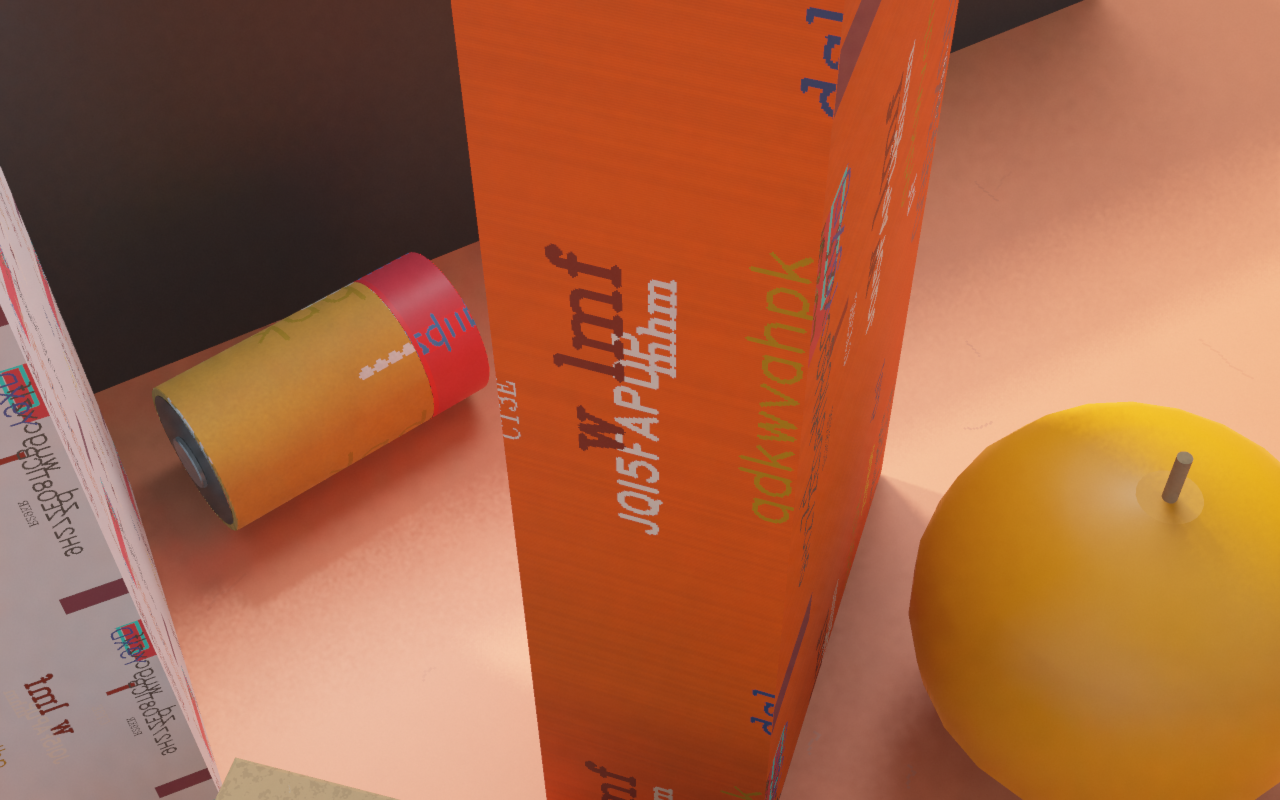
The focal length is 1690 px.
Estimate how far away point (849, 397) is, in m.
0.25
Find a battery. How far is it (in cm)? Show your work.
Location: (322, 388)
Opposite edges: (183, 465), (469, 313)
Size in the image = √((469 - 183)² + (465 - 313)²) = 324 px
Real size ≈ 6.4 cm
Distance = focal length × real size / size in the image = 1690 × 6.4 / 324 = 33.4 cm
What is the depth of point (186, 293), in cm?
36.5
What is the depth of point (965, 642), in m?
0.27
